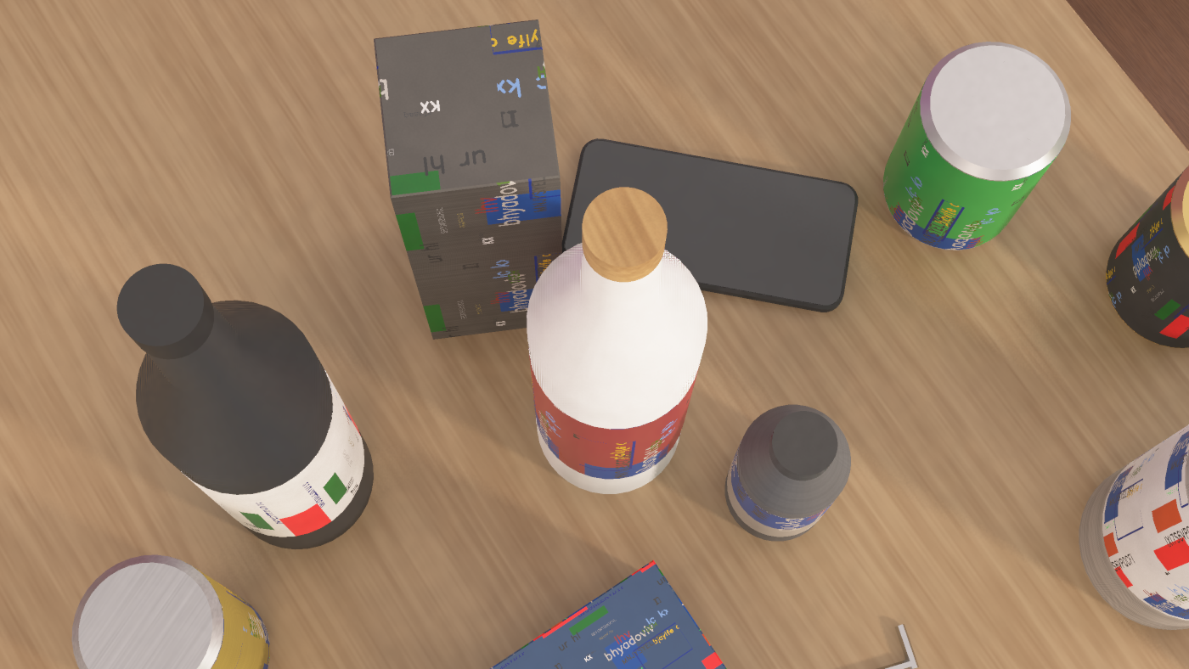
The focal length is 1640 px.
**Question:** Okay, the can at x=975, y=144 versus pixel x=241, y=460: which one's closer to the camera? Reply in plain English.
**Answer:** Pixel x=241, y=460 sits closer.

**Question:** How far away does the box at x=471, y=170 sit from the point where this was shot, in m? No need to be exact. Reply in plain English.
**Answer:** Around 0.68 m.

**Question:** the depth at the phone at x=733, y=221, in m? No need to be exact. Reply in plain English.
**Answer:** Maybe 0.89 m.

